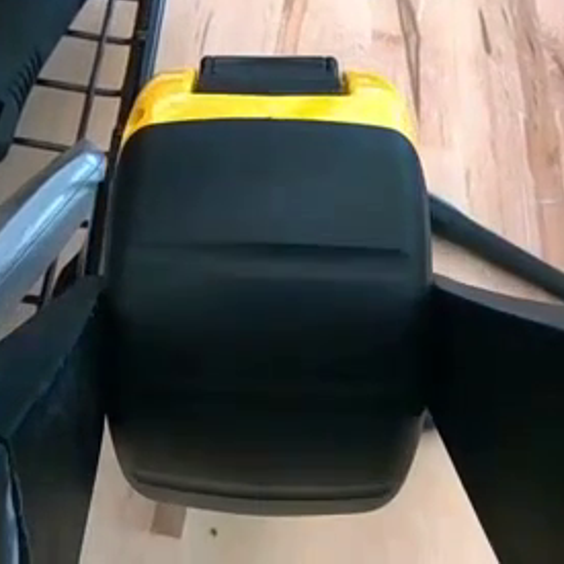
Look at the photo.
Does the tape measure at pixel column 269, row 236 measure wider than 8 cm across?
No.
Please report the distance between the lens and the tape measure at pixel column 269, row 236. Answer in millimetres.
About 94 mm.
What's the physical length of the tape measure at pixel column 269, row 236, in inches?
About 2.9 in.
